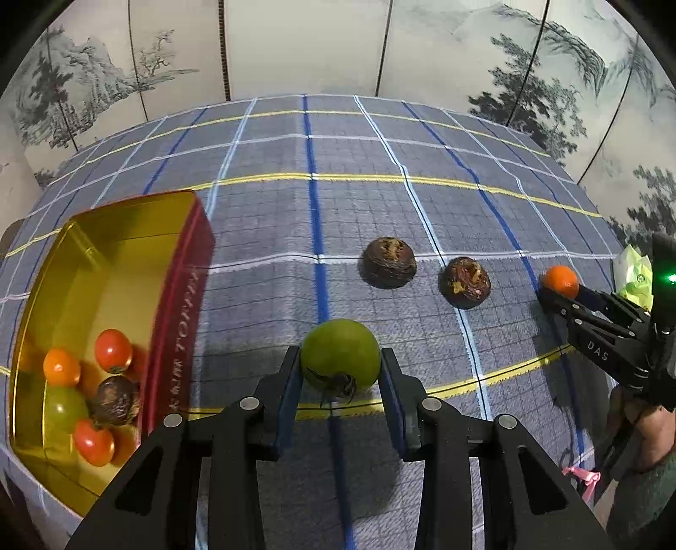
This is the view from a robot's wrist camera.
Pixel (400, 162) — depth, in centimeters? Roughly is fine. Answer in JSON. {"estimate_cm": 29}
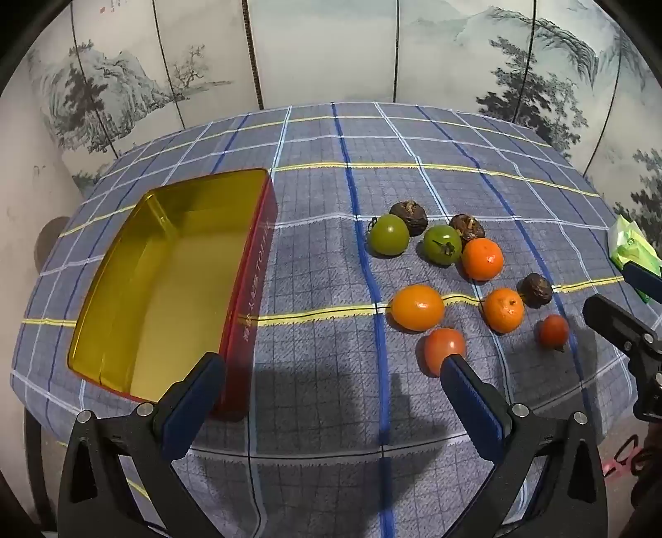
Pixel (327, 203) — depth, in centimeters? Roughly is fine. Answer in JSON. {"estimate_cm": 28}
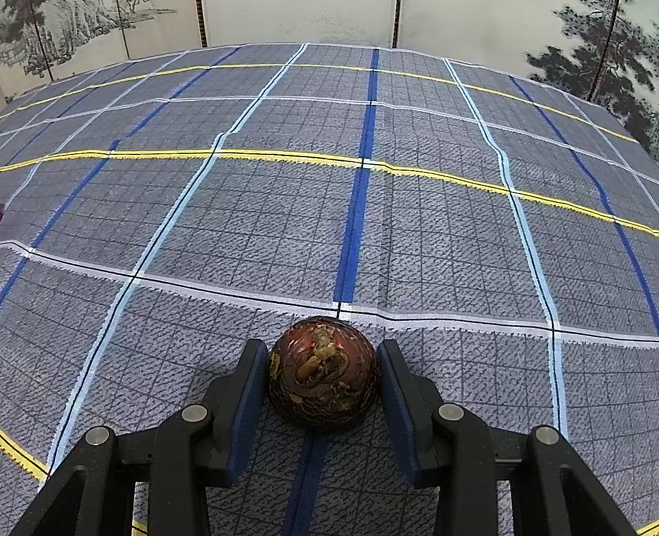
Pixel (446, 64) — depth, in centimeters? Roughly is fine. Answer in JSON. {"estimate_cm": 39}
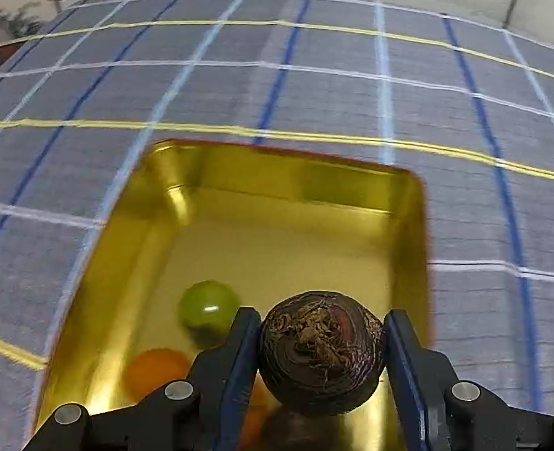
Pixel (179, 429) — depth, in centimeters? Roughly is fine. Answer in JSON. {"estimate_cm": 7}
